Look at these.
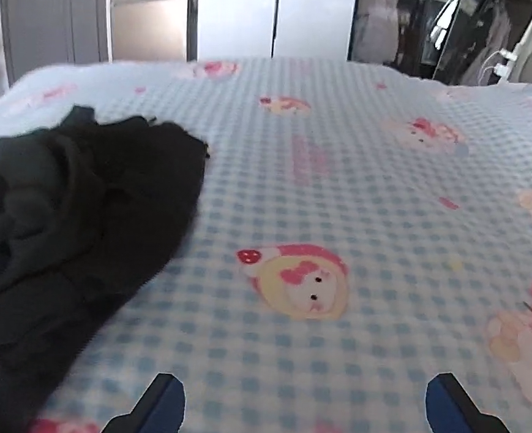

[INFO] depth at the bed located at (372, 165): 63.6 cm
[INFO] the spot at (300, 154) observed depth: 66.3 cm
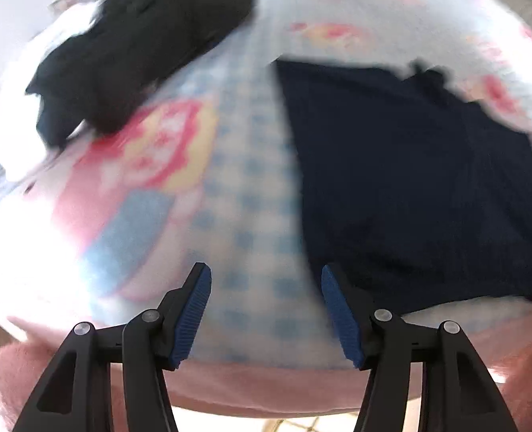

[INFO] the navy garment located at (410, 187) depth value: 17.3 cm
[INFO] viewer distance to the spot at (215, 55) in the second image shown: 26.0 cm
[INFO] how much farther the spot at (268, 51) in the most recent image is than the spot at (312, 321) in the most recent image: 13.1 cm
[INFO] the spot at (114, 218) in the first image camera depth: 36.6 cm
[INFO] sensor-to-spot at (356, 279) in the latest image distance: 15.0 cm
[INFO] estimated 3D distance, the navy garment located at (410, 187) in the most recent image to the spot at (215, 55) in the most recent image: 27.2 cm
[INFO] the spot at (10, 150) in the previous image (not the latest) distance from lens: 39.6 cm
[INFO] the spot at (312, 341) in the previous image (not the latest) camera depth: 32.9 cm
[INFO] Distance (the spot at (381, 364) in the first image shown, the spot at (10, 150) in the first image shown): 49.3 cm
